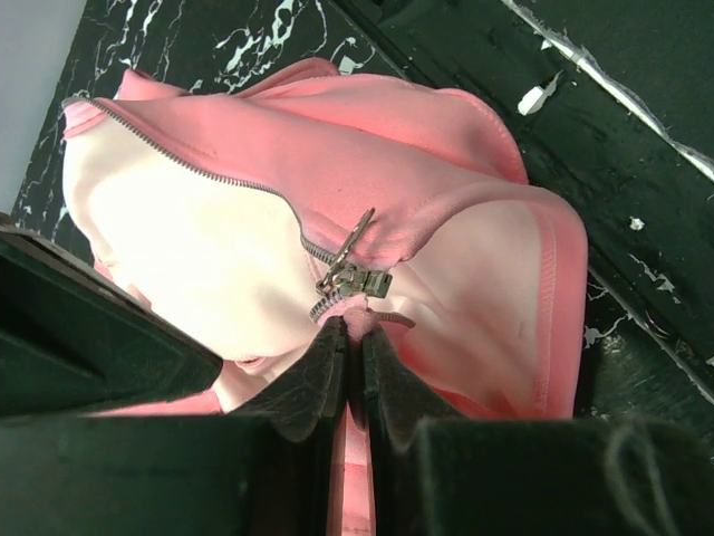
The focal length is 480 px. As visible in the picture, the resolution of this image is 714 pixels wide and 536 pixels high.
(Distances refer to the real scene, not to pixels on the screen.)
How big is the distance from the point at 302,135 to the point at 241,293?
0.173 metres

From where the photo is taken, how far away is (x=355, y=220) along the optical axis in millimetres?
165

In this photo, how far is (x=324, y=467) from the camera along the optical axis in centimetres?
5.8

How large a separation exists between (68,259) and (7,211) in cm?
70.8

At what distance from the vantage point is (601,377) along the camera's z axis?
0.864 ft

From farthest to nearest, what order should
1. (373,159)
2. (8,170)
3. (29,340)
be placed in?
1. (8,170)
2. (373,159)
3. (29,340)

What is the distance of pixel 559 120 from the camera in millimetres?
271

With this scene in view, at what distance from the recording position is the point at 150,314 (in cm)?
16.3

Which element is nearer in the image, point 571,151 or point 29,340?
point 29,340

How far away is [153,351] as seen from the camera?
158 millimetres

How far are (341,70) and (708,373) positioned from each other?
0.966ft

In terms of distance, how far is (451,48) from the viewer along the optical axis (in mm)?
305

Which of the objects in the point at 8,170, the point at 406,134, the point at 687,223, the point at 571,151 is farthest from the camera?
the point at 8,170

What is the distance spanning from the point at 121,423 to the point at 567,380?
0.811 feet

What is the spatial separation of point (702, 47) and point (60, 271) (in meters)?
0.290

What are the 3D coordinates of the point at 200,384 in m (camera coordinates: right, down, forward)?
(-0.053, 0.039, 0.163)

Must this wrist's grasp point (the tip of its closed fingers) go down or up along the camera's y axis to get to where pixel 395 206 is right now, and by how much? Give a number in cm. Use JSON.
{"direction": "up", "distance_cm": 4.1}

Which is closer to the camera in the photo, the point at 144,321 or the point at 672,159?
the point at 144,321

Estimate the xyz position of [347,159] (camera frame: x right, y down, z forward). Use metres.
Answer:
(-0.004, -0.042, 0.187)

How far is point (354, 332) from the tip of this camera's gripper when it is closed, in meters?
0.017

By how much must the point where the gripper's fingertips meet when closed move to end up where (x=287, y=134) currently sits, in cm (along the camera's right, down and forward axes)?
(-2.8, -7.4, 5.2)

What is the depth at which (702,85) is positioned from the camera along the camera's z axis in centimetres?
23.0

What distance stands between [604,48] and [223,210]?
25.9cm

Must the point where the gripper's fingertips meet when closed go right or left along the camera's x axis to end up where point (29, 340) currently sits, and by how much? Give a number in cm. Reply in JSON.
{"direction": "left", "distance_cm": 9.9}

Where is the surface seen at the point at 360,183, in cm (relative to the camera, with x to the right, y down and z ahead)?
(0.2, -3.1, 17.7)

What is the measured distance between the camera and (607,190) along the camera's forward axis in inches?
10.21

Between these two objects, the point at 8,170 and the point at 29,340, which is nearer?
the point at 29,340
